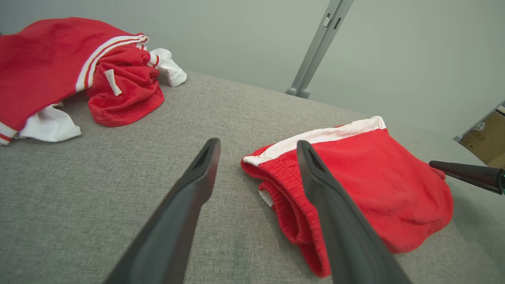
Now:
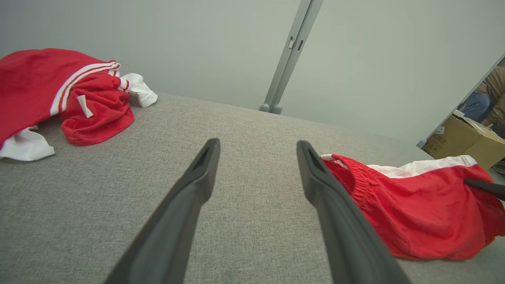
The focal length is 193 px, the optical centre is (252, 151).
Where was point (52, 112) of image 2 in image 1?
[77, 88]
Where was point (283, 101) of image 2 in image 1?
[311, 85]
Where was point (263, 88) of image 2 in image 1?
[291, 71]
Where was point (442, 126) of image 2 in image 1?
[483, 122]
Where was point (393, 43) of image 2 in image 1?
[441, 25]
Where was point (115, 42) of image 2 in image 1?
[140, 17]
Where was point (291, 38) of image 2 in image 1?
[328, 14]
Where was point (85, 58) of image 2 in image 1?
[111, 29]
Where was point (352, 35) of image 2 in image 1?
[397, 14]
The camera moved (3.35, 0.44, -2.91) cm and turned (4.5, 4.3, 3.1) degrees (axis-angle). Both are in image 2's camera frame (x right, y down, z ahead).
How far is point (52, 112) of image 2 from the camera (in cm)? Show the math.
Match in image 1: (77, 88)
Lens distortion: too large to triangulate
Depth ≈ 21.1 cm
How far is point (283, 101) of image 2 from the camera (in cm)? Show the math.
Match in image 1: (311, 85)
Lens distortion: small
With the camera's turn undone = (311, 85) rotated by (-4.5, -4.3, -3.1) degrees = (291, 100)
Shift in x = 291 - 283 = 8 px, too small to triangulate
Depth ≈ 88.1 cm
